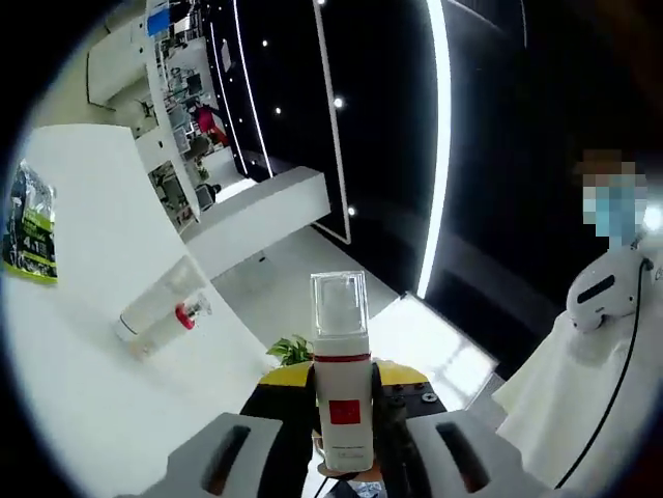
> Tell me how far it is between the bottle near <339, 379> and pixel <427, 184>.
approximately 241 cm
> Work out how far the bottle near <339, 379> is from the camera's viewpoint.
approximately 9 cm
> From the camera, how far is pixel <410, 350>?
approximately 250 cm
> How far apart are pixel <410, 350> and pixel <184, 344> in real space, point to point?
approximately 259 cm
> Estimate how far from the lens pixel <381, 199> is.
approximately 276 cm
